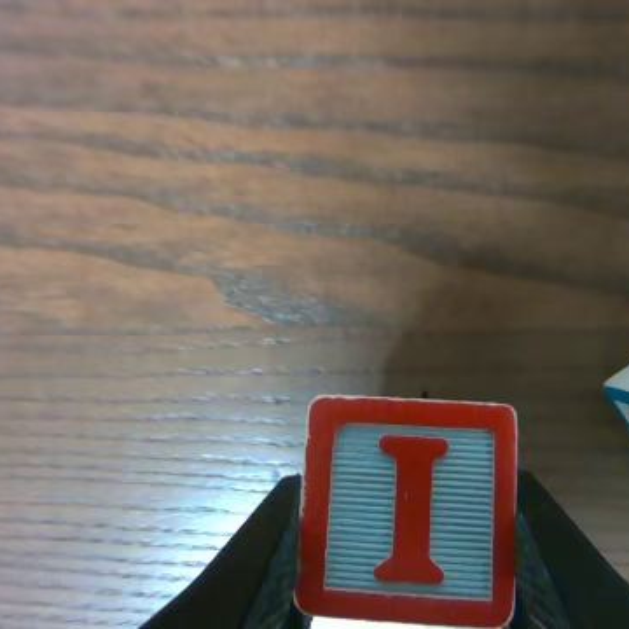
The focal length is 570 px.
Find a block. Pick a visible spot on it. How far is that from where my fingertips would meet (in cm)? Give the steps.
Where the fingertips would meet: pixel (395, 519), depth ≈ 9.5 cm
Block: pixel (411, 460), depth ≈ 7.8 cm
Forward = object depth - fingertip depth = 7.8 - 9.5 = -1.7 cm
Right of the fingertips ≈ 0.2 cm
Down from the fingertips ≈ -1.4 cm
Total distance = sqrt(forward^2 + right^2 + down^2) = sqrt((-1.7)^2 + 0.2^2 + (-1.4)^2) = 2.2 cm
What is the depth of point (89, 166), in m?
0.14
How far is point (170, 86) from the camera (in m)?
0.14
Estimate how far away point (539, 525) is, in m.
0.07
